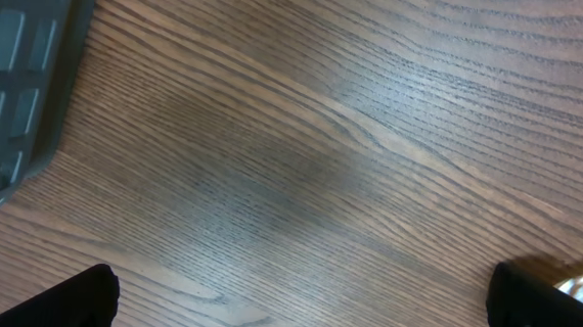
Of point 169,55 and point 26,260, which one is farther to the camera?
point 26,260

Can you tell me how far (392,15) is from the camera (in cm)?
19.8

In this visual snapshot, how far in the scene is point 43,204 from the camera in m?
0.23

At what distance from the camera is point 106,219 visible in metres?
0.23

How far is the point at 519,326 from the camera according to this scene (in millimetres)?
65

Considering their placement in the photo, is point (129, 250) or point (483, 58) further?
point (129, 250)

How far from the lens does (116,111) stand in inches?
8.56

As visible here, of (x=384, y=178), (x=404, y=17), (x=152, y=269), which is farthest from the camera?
(x=152, y=269)

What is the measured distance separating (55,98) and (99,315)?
0.17 meters

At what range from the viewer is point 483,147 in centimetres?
21.3

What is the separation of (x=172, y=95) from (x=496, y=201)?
8.85 inches

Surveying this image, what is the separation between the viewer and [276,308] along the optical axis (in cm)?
24.4

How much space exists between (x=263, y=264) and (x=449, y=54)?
0.18 m

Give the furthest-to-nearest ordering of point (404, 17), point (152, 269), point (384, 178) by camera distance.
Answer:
point (152, 269)
point (384, 178)
point (404, 17)

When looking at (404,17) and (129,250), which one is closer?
(404,17)

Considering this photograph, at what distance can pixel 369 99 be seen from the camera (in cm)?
20.9

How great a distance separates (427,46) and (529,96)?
0.07 m

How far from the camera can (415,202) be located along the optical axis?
0.22 meters

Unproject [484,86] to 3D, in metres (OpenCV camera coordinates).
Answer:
(0.120, -0.048, 0.204)

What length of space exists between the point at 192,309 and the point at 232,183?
105 millimetres

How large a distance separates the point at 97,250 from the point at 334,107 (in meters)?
0.20

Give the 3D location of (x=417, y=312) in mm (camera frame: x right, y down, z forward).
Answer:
(92, 109, 240)

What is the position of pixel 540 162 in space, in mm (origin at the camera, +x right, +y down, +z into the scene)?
(162, 0, 213)
